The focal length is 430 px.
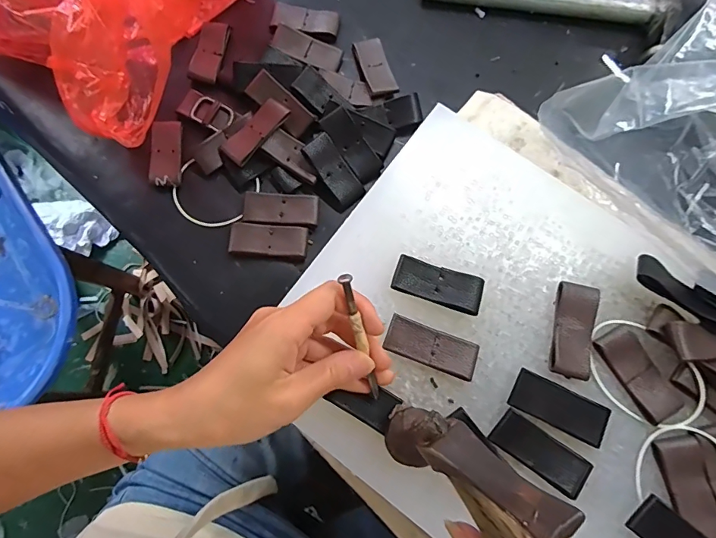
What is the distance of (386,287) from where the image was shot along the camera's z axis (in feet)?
1.030

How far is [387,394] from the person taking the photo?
0.977 ft

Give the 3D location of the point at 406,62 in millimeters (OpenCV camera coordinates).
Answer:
(42, -192, 410)

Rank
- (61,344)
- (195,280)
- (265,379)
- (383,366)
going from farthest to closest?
(61,344) → (195,280) → (383,366) → (265,379)

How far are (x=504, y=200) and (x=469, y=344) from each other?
11.1 cm

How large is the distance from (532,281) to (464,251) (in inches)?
2.02

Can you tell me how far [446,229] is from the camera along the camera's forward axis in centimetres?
32.8

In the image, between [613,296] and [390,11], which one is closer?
[613,296]

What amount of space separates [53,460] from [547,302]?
335 millimetres

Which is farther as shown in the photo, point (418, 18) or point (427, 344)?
point (418, 18)

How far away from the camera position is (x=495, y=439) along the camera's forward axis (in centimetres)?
29.7

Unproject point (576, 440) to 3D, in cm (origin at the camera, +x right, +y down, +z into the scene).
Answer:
(14.2, 11.3, 30.5)

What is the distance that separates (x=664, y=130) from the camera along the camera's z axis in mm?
398

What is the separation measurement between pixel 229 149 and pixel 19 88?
0.683 feet

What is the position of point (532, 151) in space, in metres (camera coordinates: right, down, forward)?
(0.140, -0.096, 0.371)

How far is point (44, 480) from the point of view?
0.815 ft

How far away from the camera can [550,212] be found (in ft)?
1.113

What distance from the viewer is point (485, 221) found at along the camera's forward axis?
0.332 meters

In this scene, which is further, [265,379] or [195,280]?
[195,280]

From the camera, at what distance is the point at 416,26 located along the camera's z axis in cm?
42.3

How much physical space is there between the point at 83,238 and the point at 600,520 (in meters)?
1.091

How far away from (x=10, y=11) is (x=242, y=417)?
353mm

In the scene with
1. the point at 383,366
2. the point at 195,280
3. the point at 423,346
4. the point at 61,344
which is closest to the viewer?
the point at 383,366
